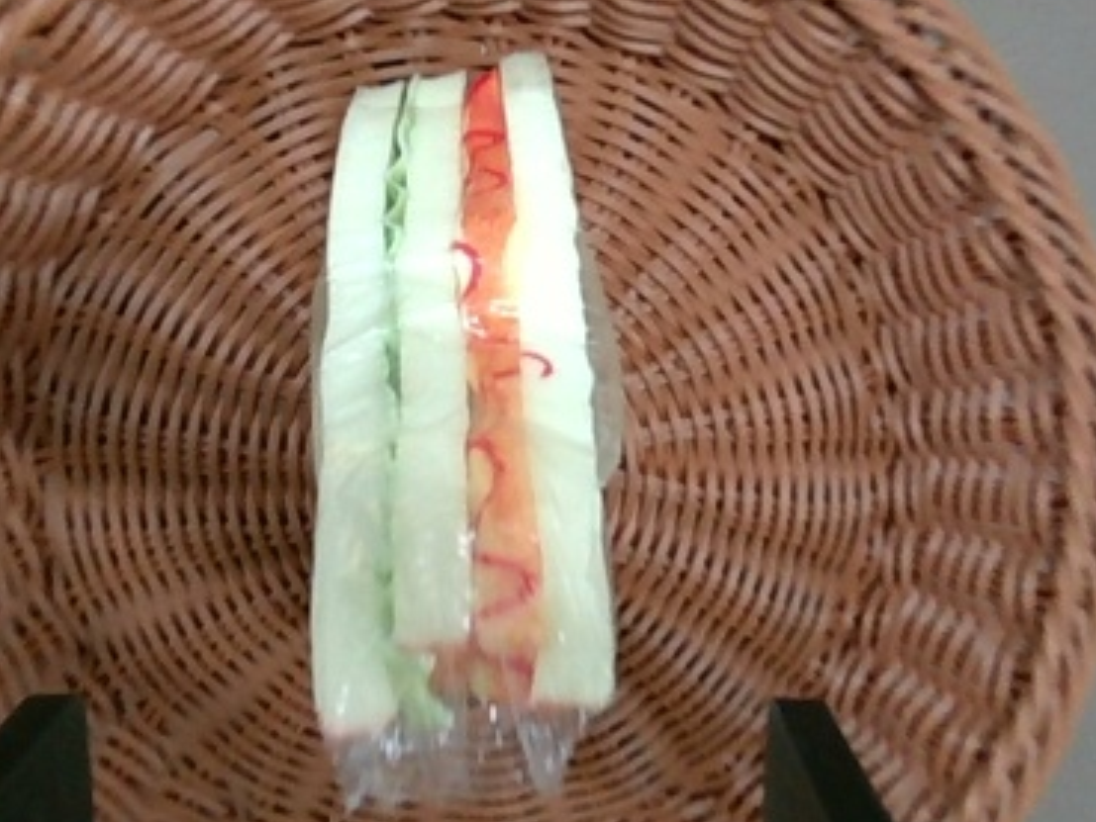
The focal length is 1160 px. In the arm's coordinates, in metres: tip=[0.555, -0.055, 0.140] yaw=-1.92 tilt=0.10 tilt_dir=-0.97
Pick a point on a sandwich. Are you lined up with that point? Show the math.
Sandwich: pixel (461, 422)
Where the gripper would land: (437, 680)
Gap right in the picture ~ 0.004 m
Gap up in the picture ~ 0.038 m
Picture right, in the arm's axes = (cos(yaw), sin(yaw)) = (cos(-1.92), sin(-1.92)) = (-0.342, -0.940)
Picture up, in the arm's axes = (-sin(yaw), cos(yaw)) = (0.940, -0.342)
Move = gap right * picture right + gap up * picture up = 0.004 * (-0.342, -0.940) + 0.038 * (0.940, -0.342) = (0.034, -0.017) m
Target = tip + move = (0.555, -0.055) + (0.034, -0.017) = (0.589, -0.072) m
Length of the move = sqrt(0.034**2 + (-0.017)**2) = 0.038 m
Lined up (within 0.02 m)? 0.038 >= 0.02, so no
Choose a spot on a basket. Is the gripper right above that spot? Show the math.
Basket: pixel (7, 301)
Where the gripper would land: (437, 680)
Gap right in the picture ~ -0.101 m
Gap up in the picture ~ 0.055 m
Picture right, in the arm's axes = (cos(yaw), sin(yaw)) = (cos(-1.92), sin(-1.92)) = (-0.342, -0.940)
Picture up, in the arm's axes = (-sin(yaw), cos(yaw)) = (0.940, -0.342)
Move = gap right * picture right + gap up * picture up = -0.101 * (-0.342, -0.940) + 0.055 * (0.940, -0.342) = (0.086, 0.076) m
Target = tip + move = (0.555, -0.055) + (0.086, 0.076) = (0.641, 0.021) m
Length of the move = sqrt(0.086**2 + 0.076**2) = 0.115 m
Lined up (within 0.02 m)? 0.115 >= 0.02, so no
